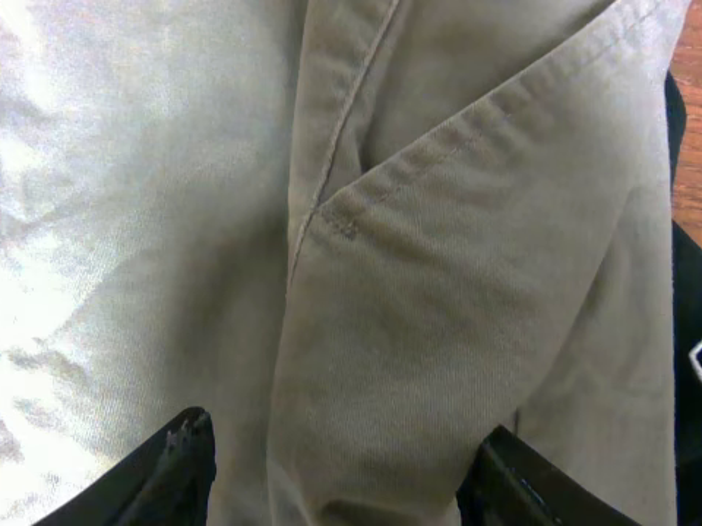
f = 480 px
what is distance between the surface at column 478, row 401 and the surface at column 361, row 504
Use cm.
About 2.7 centimeters.
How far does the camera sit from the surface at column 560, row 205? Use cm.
About 9.8 centimeters.
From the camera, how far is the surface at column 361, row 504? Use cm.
About 8.1 centimeters.
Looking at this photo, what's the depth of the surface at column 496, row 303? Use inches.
About 3.5 inches.
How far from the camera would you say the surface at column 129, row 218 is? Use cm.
About 10.9 centimeters.
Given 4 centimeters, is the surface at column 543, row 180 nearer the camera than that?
No.
